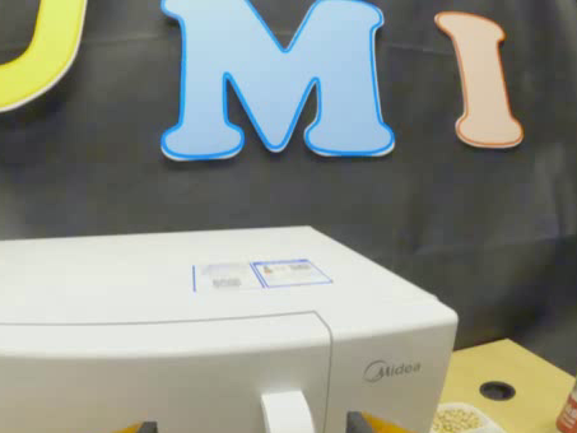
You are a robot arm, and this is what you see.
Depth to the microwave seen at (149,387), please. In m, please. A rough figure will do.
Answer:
The picture puts the microwave seen at (149,387) at a depth of 0.17 m.
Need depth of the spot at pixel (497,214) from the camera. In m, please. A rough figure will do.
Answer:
From where the picture was taken, the spot at pixel (497,214) is about 0.68 m away.
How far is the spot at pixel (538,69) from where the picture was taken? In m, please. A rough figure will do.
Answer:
The depth of the spot at pixel (538,69) is 0.70 m.
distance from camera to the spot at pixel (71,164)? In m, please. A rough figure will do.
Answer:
Along the camera's viewing axis, the spot at pixel (71,164) is 0.52 m out.
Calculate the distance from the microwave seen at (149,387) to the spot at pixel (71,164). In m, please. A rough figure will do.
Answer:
The distance separating the microwave seen at (149,387) and the spot at pixel (71,164) is roughly 0.46 m.
